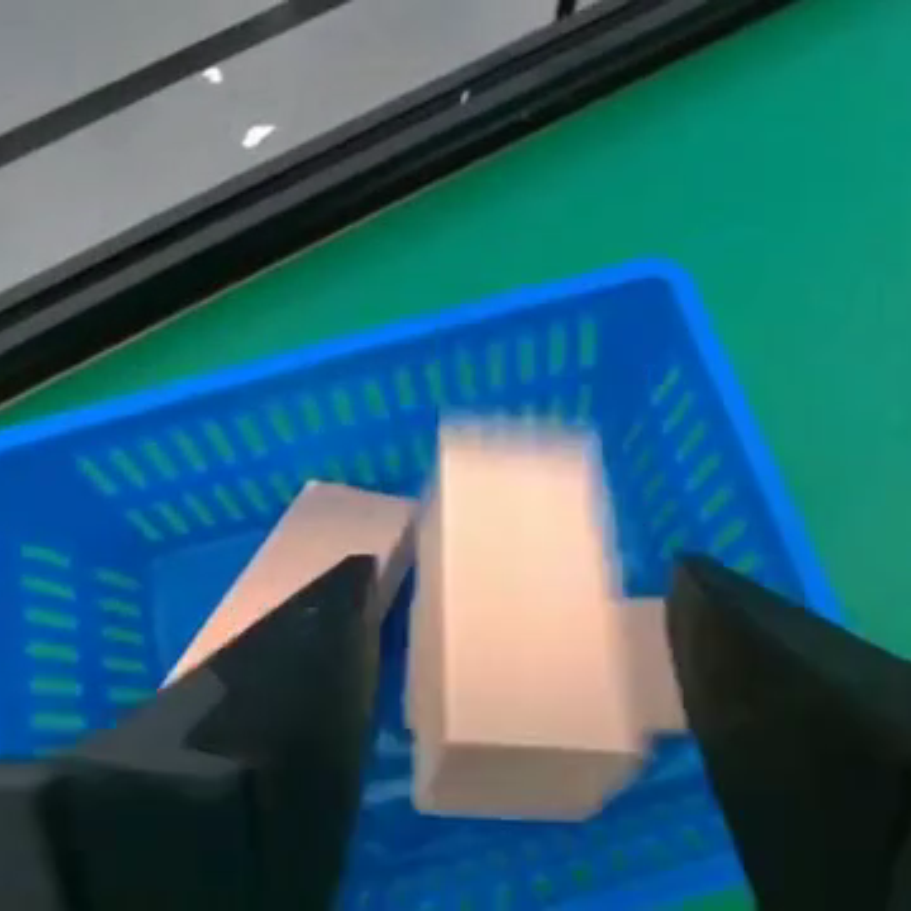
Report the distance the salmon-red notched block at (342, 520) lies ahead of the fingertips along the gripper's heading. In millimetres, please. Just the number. 79
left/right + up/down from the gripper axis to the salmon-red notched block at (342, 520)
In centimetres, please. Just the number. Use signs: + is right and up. (-3.5, -2.2)
